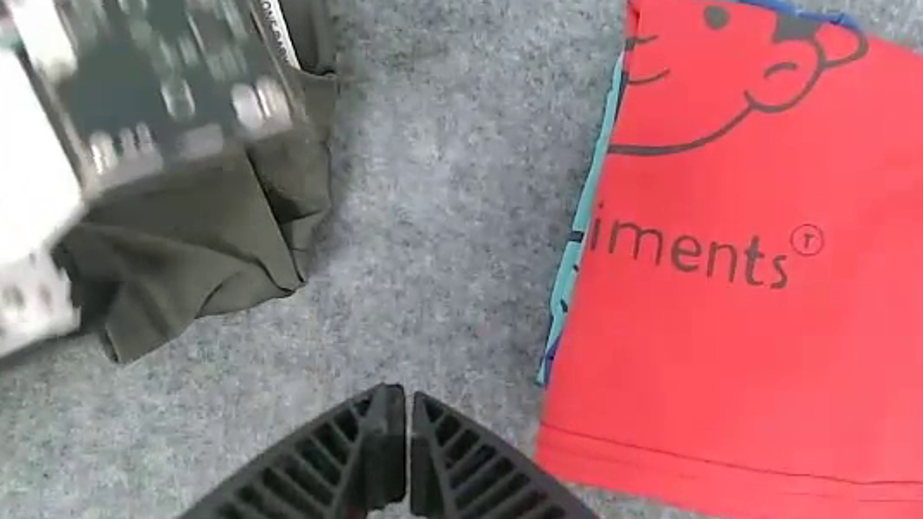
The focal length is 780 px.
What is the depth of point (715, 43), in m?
0.262
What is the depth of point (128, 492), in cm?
28.0
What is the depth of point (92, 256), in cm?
26.6
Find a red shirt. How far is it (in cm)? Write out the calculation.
Pixel: (791, 242)
Opposite edges: (737, 517), (840, 28)
Size in pixels = sqrt((840 - 737)^2 + (517 - 28)^2) = 500 px
Actual size ≈ 16.9 cm
Depth = focal length * actual size / size in pixels = 780 * 16.9 / 500 = 26.4 cm
